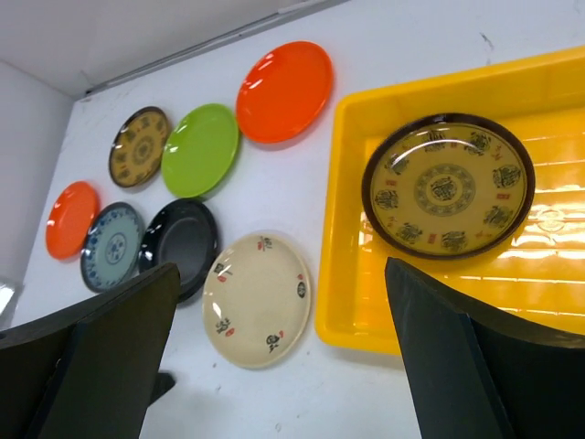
> Work out how far point column 31, row 232 is from the camera's viewpoint.
(1) 1379 millimeters
(2) 2465 millimeters
(3) 771 millimeters
(4) 431 millimeters
(3)
> Is point column 107, row 58 less than 290 millimeters out from the lens?
(1) Yes
(2) No
(2)
> What's the camera-distance offset of point column 49, row 145 beyond point column 177, row 29?
(1) 95 millimeters
(2) 199 millimeters
(2)
> What is the true 3D distance from point column 49, row 145 to point column 31, row 232?
(1) 114 millimeters
(2) 64 millimeters
(3) 202 millimeters
(3)
> Quick one: depth of point column 192, row 284?
(1) 291 millimeters
(2) 470 millimeters
(3) 180 millimeters
(4) 111 millimeters
(2)
> Given point column 522, row 141 and point column 266, row 272, return the one closer to the camera.
(1) point column 266, row 272
(2) point column 522, row 141
(2)
> How far is it from point column 107, row 58 over to point column 522, row 141?
(1) 738 millimeters
(2) 391 millimeters
(3) 1391 millimeters
(1)
